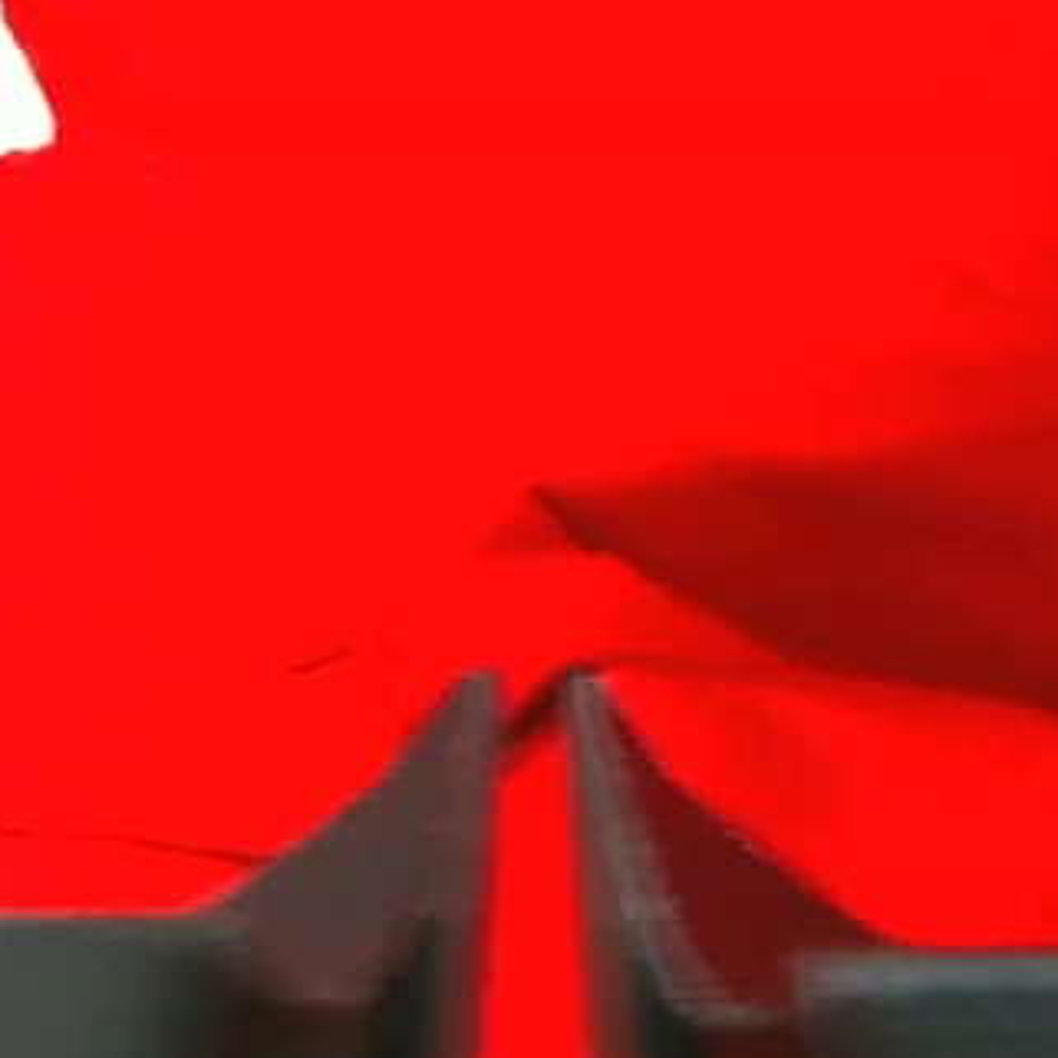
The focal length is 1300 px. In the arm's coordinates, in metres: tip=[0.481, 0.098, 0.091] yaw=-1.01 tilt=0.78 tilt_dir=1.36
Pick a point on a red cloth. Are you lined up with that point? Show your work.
Red cloth: at (802, 235)
Spot straight below the gripper: (805, 520)
Offset right in the picture ≈ -0.001 m
Offset up in the picture ≈ 0.045 m
Picture right, in the arm's axes = (cos(yaw), sin(yaw)) = (cos(-1.01), sin(-1.01)) = (0.532, -0.847)
Picture up, in the arm's axes = (-sin(yaw), cos(yaw)) = (0.847, 0.532)
Move = offset right · picture right + offset up · picture up = -0.001 · (0.532, -0.847) + 0.045 · (0.847, 0.532) = (0.038, 0.025) m
Target = tip + move = (0.481, 0.098) + (0.038, 0.025) = (0.519, 0.123) m
Distance to move = √(0.038² + 0.025²) = 0.045 m
Lined up (within 0.02 m)? 0.045 ≥ 0.02, so no
